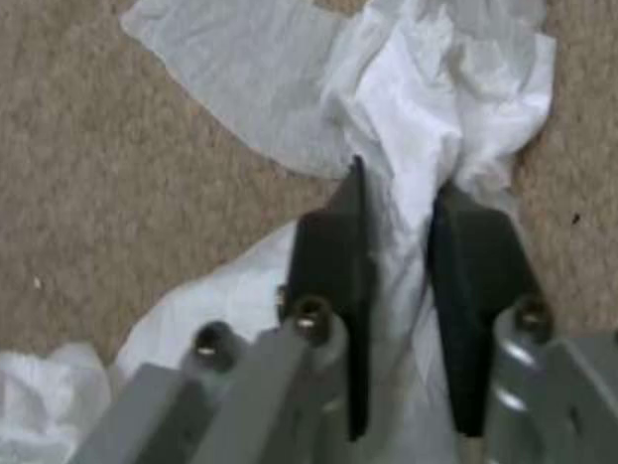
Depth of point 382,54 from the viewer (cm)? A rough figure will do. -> 13 cm
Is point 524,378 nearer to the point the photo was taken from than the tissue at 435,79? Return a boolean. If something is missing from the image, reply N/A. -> true
